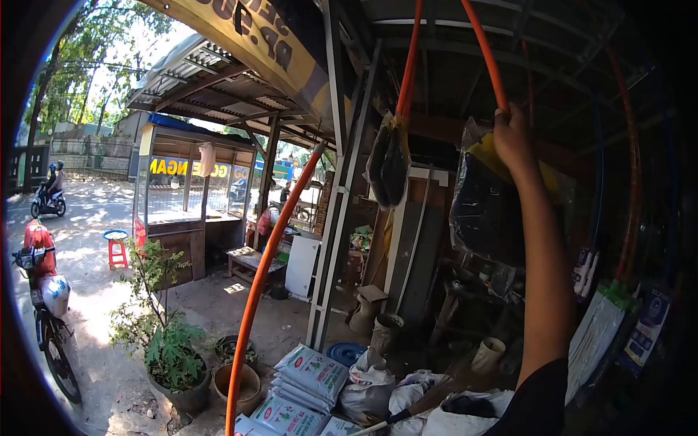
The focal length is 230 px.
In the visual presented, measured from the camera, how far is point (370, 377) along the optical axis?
105.1 centimetres

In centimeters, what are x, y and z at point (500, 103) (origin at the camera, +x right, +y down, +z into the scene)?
(24.0, -18.6, 26.2)

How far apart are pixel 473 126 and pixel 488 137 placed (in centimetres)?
2.9

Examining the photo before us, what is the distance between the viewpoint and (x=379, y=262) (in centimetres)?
263.6

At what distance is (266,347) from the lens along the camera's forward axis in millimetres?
1843

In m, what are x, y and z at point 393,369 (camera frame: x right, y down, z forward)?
(0.457, 1.574, 1.969)

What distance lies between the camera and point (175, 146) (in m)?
2.04

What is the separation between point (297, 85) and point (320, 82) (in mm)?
151

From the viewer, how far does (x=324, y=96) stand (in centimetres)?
104.1

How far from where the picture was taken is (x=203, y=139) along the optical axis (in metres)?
2.36

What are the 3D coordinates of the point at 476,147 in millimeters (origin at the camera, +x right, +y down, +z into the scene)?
(168, -98, 255)

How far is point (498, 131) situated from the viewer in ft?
0.78

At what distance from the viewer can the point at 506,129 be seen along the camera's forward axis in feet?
0.74

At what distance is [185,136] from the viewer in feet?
7.03

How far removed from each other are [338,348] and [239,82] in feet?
8.81
